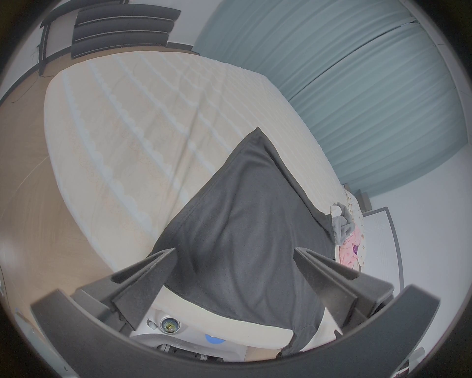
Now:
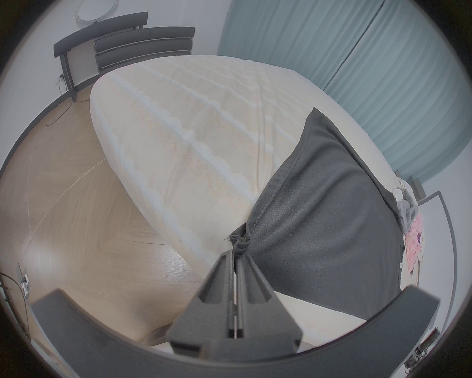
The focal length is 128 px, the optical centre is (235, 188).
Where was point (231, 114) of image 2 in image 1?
[153, 144]
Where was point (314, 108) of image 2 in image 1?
[257, 128]
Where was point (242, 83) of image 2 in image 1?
[183, 98]
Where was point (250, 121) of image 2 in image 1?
[169, 151]
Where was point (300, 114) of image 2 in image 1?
[236, 135]
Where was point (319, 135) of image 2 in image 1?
[246, 162]
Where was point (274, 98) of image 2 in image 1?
[213, 117]
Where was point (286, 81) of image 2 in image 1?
[244, 90]
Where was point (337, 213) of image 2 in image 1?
[238, 242]
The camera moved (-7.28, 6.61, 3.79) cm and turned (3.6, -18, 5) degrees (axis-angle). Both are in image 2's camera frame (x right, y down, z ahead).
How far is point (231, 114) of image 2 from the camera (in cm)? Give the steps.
In image 1: (153, 144)
Lens distortion: too large to triangulate
Estimated depth ~ 18.4 cm
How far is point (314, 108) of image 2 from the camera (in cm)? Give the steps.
In image 1: (257, 128)
Lens distortion: too large to triangulate
Estimated depth ~ 31.2 cm
